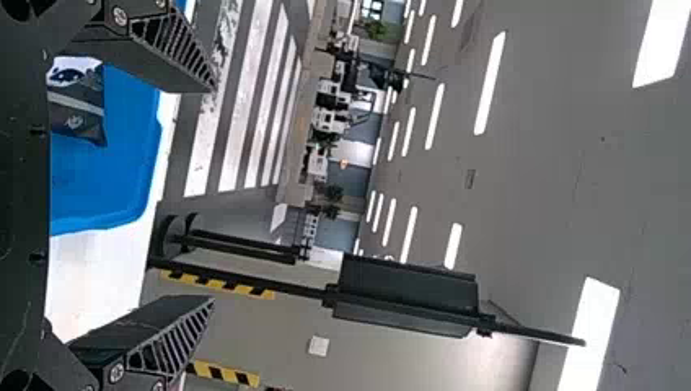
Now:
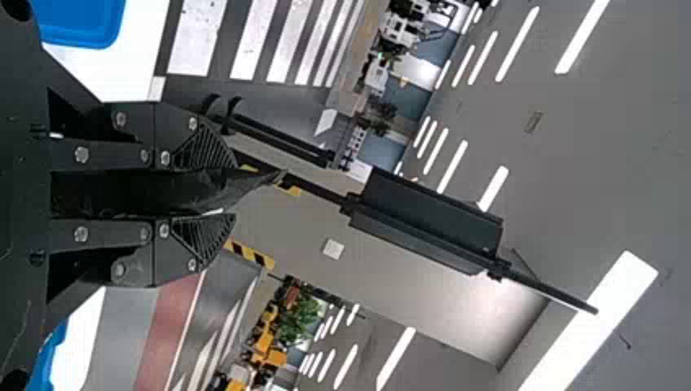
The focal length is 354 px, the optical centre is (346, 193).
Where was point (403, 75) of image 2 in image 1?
[342, 159]
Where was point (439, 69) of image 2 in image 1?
[372, 147]
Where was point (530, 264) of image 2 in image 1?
[510, 312]
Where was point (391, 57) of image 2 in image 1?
[328, 145]
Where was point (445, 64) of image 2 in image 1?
[377, 142]
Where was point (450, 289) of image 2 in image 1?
[444, 357]
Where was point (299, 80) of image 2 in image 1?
[248, 184]
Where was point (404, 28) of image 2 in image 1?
[334, 118]
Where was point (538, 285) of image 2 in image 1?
[524, 331]
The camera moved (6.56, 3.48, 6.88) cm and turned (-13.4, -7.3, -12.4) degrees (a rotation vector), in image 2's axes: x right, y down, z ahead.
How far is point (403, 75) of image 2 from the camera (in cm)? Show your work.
In image 1: (342, 159)
Lens distortion: small
Corrected for the turn = (342, 159) rotated by (13.4, 7.3, 12.4) degrees = (405, 77)
Disparity in x = 405 - 403 = 2 px, too small to triangulate
Depth by eye ≈ 1035.8 cm
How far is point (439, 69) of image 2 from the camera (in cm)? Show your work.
In image 1: (372, 147)
Lens distortion: small
Corrected for the turn = (372, 147) rotated by (13.4, 7.3, 12.4) degrees = (440, 70)
Disparity in x = 440 - 439 = 1 px, too small to triangulate
Depth by eye ≈ 1021.7 cm
